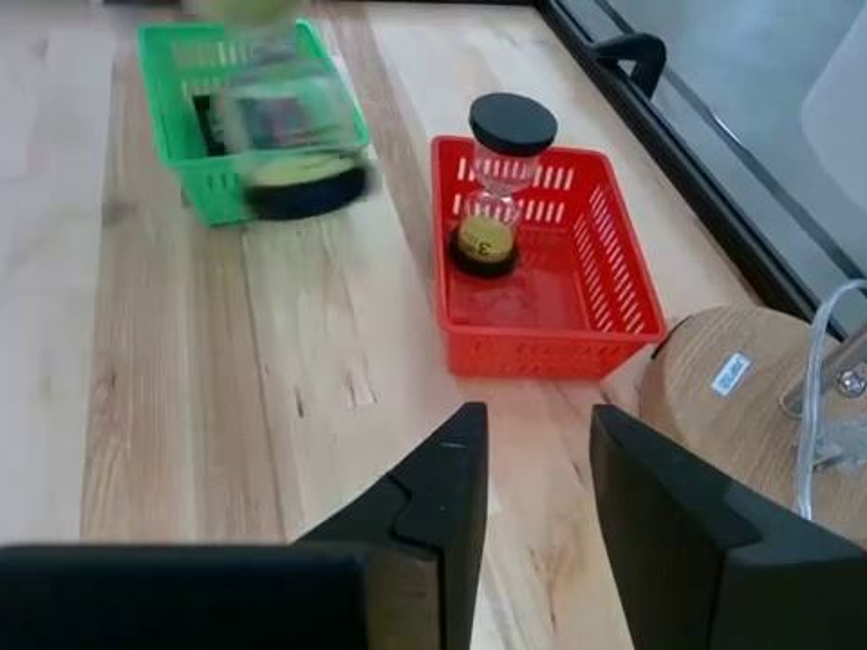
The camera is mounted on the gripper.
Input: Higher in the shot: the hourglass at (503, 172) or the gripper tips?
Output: the hourglass at (503, 172)
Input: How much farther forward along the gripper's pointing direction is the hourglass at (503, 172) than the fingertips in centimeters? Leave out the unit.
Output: 23
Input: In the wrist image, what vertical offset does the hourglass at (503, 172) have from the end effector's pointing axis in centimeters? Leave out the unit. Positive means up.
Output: 2
